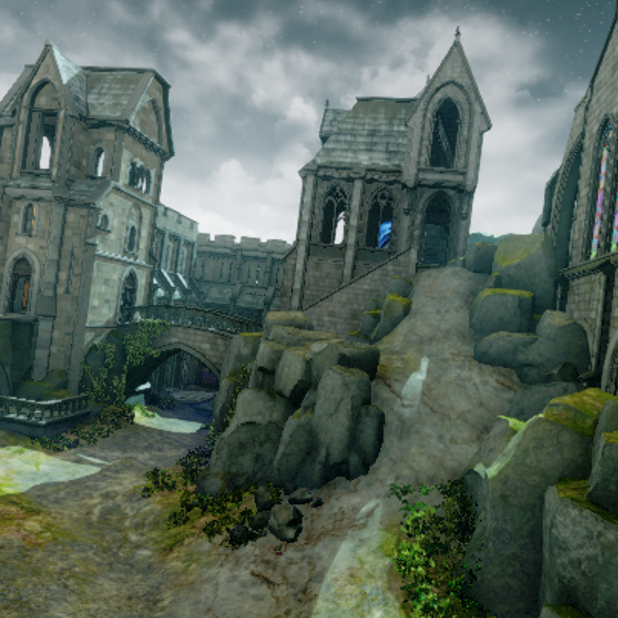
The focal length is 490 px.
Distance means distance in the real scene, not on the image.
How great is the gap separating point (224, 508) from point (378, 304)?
15534 mm

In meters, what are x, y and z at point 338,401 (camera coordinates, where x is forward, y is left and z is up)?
(17.74, -1.05, -3.32)

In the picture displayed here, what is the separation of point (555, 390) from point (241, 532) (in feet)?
38.2

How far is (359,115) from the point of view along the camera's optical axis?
35781 mm

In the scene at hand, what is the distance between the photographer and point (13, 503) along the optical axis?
57.9 ft

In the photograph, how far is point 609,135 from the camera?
2259 cm

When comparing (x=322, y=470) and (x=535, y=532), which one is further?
(x=322, y=470)

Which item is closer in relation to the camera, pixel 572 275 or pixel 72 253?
pixel 572 275

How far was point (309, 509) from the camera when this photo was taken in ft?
54.0

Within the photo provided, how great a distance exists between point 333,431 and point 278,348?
4.95m

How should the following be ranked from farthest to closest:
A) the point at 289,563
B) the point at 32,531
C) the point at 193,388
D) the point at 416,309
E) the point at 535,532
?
the point at 193,388 → the point at 416,309 → the point at 32,531 → the point at 289,563 → the point at 535,532

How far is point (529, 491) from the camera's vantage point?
40.6 ft

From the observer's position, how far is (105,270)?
31417mm

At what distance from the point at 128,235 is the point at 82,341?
8330 mm

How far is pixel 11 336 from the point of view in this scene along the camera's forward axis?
27.6m

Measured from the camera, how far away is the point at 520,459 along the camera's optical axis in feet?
42.7

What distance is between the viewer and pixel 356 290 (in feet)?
102

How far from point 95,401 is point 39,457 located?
744 cm

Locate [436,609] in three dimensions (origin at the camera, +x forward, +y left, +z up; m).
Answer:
(12.00, -3.11, -7.34)

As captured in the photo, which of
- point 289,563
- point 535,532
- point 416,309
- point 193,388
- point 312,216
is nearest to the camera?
point 535,532

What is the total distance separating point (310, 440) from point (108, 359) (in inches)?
715

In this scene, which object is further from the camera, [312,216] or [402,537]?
[312,216]

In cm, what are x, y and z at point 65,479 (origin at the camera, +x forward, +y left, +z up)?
(2140, 1063, -741)
